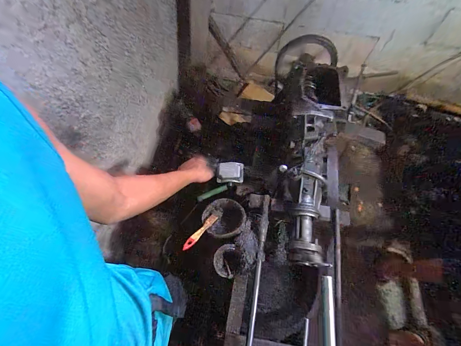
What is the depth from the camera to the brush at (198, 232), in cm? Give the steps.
Opposite edges: (216, 215), (182, 250)
True size parallel to the image plane ≈ 13.8 cm
Size in the image = √((216 - 182)² + (250 - 215)²) = 49 px
Focal length ≈ 230 px
Depth = focal length × true size / size in the image = 230 × 13.8 / 49 = 64.8 cm
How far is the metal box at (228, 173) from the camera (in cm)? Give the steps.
Opposite edges: (216, 172), (244, 172)
True size parallel to the image plane ≈ 9.5 cm
Size in the image = 244 - 216 = 28 px
Depth = focal length × true size / size in the image = 230 × 9.5 / 28 = 78.0 cm
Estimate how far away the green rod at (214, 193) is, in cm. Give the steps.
Opposite edges: (197, 199), (228, 185)
True size parallel to the image plane ≈ 11.8 cm
Size in the image = √((228 - 197)² + (199 - 185)²) = 34 px
Depth = focal length × true size / size in the image = 230 × 11.8 / 34 = 79.8 cm
